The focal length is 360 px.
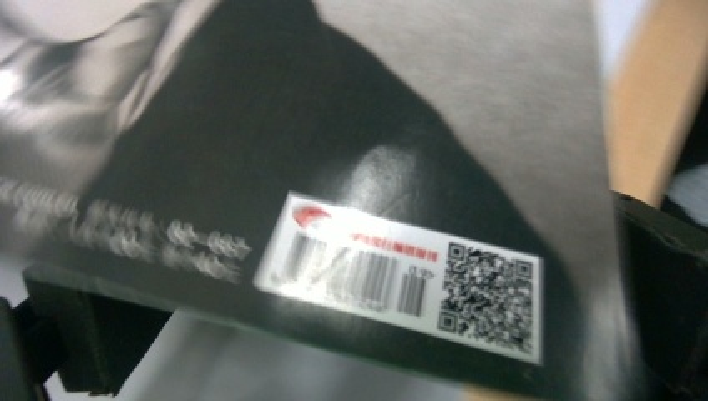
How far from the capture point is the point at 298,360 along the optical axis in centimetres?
10.2

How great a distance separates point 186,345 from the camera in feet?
0.32

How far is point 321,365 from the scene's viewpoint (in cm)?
10.3

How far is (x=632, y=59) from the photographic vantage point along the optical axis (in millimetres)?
170

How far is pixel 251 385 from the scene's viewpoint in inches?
3.85

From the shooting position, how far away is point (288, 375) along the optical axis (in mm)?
100
